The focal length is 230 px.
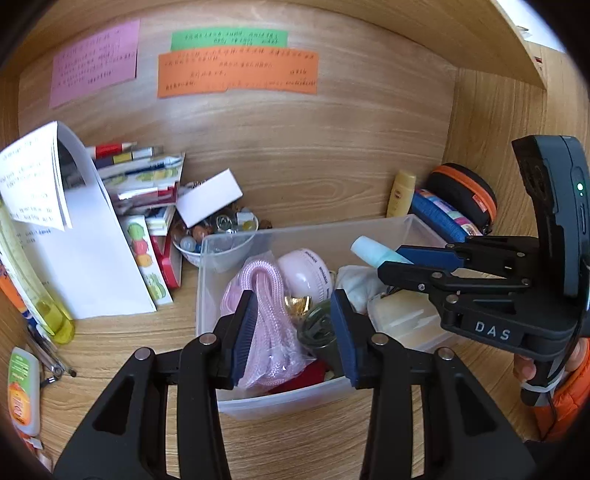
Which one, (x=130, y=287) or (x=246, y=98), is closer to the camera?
(x=130, y=287)

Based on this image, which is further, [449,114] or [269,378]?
[449,114]

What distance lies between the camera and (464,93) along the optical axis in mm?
290

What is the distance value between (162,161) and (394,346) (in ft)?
0.784

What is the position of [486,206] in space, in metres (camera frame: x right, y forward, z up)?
(0.327, 0.279, 0.054)

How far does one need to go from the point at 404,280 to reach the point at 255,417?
15.2 cm

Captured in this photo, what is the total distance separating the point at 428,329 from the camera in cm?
13.5

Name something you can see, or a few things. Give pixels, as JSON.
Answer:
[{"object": "pink cord", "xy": [266, 295]}, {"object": "wooden desk", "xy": [302, 436]}]

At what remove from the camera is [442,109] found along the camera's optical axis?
0.332m

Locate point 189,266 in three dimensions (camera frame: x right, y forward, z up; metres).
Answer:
(-0.140, 0.277, -0.037)

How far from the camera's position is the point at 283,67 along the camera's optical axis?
9.06 inches

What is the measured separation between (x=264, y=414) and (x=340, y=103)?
0.371 metres

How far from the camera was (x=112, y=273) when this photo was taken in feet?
0.561

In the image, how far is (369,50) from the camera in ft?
0.785

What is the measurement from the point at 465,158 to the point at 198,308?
1.664 feet

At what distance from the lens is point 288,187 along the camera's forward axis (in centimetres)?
33.2

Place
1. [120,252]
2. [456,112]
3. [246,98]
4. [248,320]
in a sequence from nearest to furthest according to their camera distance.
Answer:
[248,320], [120,252], [246,98], [456,112]

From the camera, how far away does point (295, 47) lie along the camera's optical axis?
216 mm
